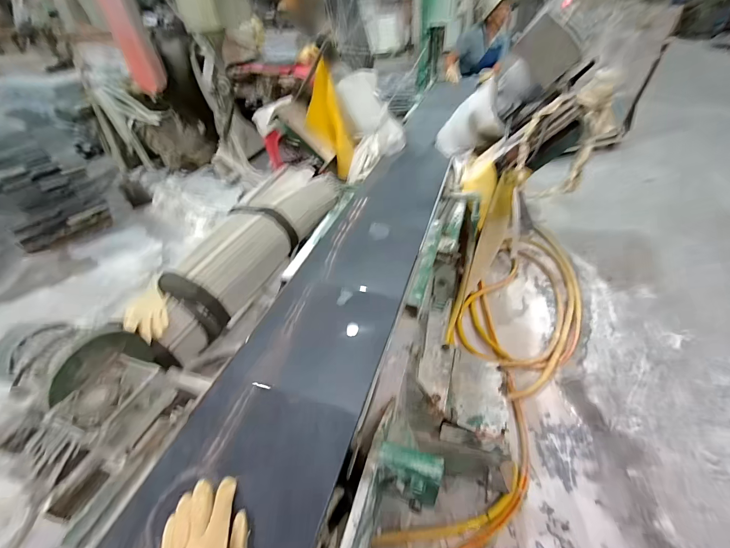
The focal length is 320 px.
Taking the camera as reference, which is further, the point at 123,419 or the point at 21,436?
the point at 21,436

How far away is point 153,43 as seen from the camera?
85.03 inches

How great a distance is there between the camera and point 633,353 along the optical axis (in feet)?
5.133

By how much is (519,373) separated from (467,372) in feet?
1.909

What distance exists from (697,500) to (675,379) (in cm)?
53.9

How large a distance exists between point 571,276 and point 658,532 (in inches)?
51.46

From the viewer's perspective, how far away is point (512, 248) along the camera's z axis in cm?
204.3

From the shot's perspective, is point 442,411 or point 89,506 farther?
point 442,411

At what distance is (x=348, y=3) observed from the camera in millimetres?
1941

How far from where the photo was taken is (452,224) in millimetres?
1166

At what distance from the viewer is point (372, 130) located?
4.859ft

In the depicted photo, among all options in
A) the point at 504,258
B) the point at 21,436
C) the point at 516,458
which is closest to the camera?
the point at 21,436

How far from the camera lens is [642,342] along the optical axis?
163.6 cm

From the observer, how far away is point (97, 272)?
2195 mm

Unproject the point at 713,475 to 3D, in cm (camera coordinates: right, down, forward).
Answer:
(130.7, 75.6, 119.2)

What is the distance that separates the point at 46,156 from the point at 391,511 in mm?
2695

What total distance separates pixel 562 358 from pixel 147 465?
164.6 centimetres

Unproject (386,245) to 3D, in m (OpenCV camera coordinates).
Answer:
(0.138, -0.176, 2.016)

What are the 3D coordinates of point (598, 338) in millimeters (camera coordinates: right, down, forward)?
(1203, 332, 1647)

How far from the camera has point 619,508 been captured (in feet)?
3.641

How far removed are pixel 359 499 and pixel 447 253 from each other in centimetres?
73.6

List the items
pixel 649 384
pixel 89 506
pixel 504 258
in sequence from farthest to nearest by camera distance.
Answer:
pixel 504 258, pixel 649 384, pixel 89 506

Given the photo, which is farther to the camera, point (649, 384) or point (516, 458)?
point (649, 384)
